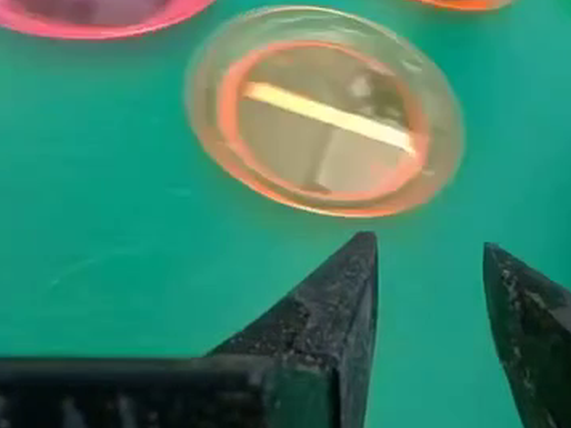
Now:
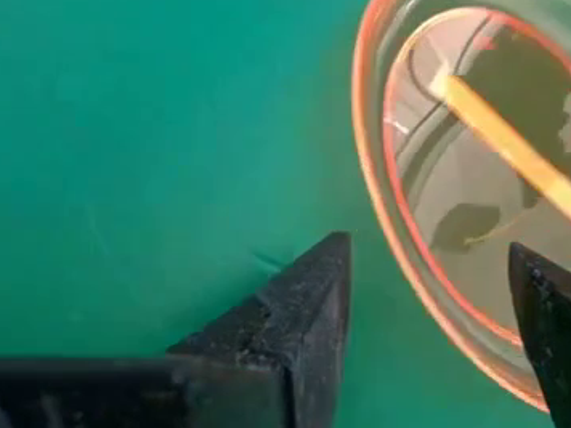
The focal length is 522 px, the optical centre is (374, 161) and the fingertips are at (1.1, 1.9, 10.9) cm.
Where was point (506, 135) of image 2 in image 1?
[308, 104]
